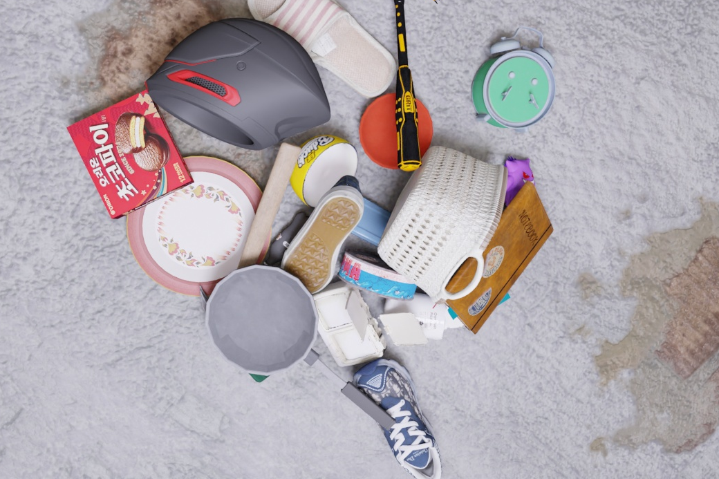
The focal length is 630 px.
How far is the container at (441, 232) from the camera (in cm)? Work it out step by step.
Opposite edges: (470, 155), (424, 292)
Physical size parallel to the image plane ≈ 22.0 cm
Size in pixels = √((470 - 424)² + (292 - 155)²) = 145 px
Distance from the camera = focal length · physical size / size in pixels = 630 · 22.0 / 145 = 95.6 cm
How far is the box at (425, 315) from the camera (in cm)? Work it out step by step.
Opposite edges: (384, 306), (462, 326)
Physical size parallel to the image plane ≈ 14.0 cm
Size in pixels = √((462 - 384)² + (326 - 306)²) = 81 px
Distance from the camera = focal length · physical size / size in pixels = 630 · 14.0 / 81 = 108.9 cm
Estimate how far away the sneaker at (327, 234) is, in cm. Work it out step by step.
Opposite edges: (356, 179), (291, 274)
Physical size parallel to the image plane ≈ 18.3 cm
Size in pixels = √((356 - 291)² + (274 - 179)²) = 115 px
Distance from the camera = focal length · physical size / size in pixels = 630 · 18.3 / 115 = 100.3 cm
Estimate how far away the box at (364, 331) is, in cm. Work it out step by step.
Opposite edges: (324, 344), (414, 316)
Physical size parallel to the image plane ≈ 15.3 cm
Size in pixels = √((414 - 324)² + (344 - 316)²) = 94 px
Distance from the camera = focal length · physical size / size in pixels = 630 · 15.3 / 94 = 102.5 cm
